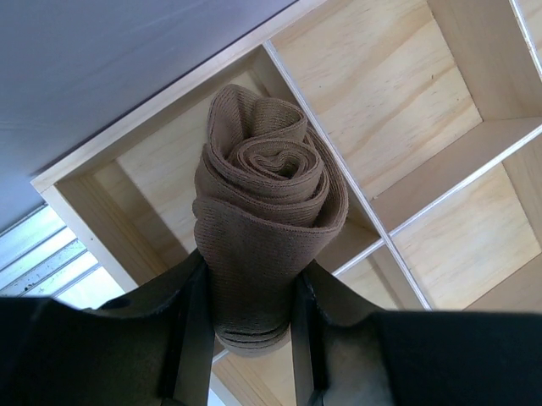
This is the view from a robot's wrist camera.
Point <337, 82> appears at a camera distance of 7.5 in.
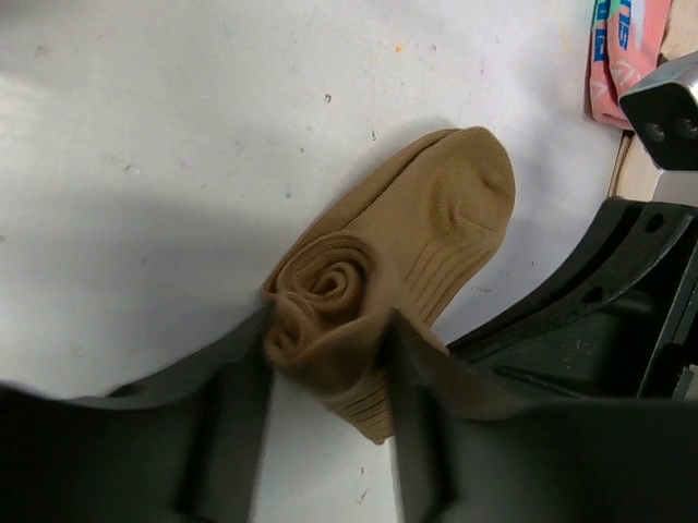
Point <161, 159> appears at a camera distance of 5.0 in.
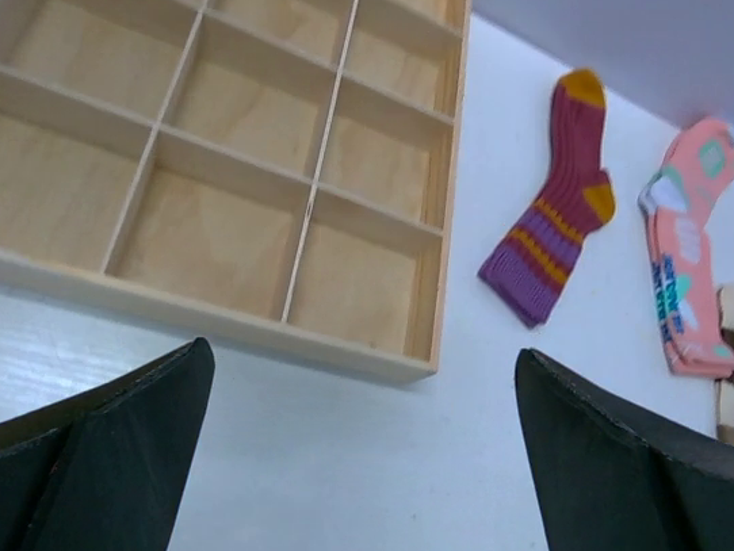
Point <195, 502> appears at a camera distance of 12.8 in.
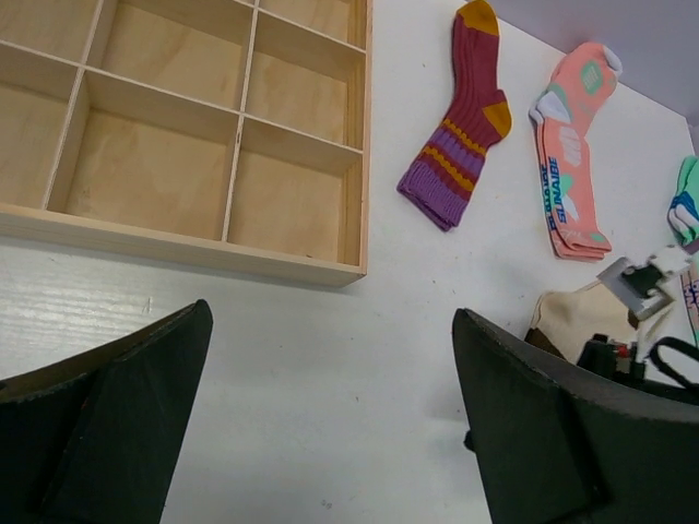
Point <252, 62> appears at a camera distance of 15.8 in.
